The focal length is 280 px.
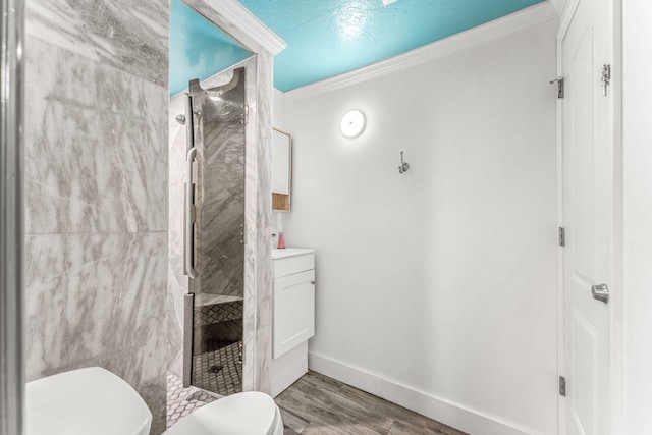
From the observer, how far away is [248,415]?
1.08m

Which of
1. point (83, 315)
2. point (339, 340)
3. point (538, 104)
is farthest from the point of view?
point (339, 340)

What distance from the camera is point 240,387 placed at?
1.62m

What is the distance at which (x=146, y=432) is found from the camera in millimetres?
674

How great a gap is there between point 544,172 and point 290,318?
1.78 m

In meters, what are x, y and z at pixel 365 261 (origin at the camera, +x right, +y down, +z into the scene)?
(0.29, 0.33, 2.10)

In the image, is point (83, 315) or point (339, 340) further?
point (339, 340)

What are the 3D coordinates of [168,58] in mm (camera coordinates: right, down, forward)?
(-619, -625, 1111)

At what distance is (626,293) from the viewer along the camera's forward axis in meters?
0.80

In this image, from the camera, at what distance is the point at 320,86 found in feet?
7.54

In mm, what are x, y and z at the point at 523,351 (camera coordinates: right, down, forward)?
(1063, 725, 1524)

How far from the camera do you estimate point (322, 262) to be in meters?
2.30

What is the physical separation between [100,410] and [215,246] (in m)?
1.09

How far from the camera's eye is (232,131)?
1.69 meters

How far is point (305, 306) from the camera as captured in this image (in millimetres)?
2168

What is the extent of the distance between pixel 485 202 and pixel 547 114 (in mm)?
532

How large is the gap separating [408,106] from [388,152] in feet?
1.07

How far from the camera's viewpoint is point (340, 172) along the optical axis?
2217 mm

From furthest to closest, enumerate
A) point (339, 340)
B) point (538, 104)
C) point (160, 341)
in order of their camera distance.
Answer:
point (339, 340) > point (538, 104) > point (160, 341)

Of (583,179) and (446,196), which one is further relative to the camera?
(446,196)

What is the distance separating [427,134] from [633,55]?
1.08 meters

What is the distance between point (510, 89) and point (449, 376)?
1718mm

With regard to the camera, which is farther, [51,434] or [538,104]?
[538,104]
